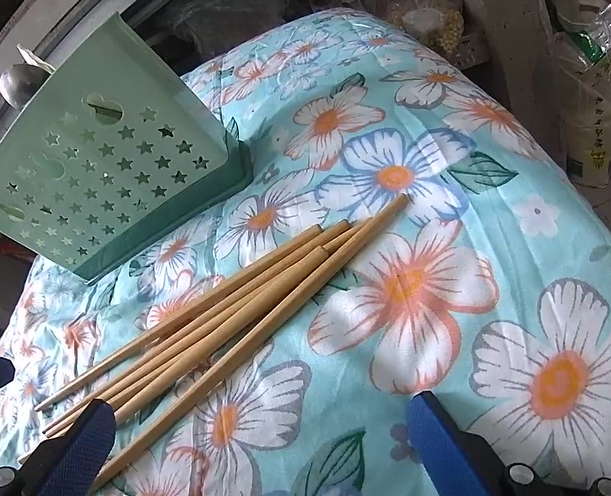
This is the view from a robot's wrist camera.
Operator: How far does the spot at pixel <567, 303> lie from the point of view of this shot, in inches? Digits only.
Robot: 3.8
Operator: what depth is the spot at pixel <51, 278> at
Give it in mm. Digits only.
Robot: 305
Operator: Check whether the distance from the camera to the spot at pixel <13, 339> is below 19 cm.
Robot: Nope.
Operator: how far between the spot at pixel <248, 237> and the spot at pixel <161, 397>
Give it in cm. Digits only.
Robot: 9.4
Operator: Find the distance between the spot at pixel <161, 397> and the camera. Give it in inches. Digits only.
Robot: 6.1
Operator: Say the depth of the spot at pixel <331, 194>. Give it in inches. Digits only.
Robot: 7.0
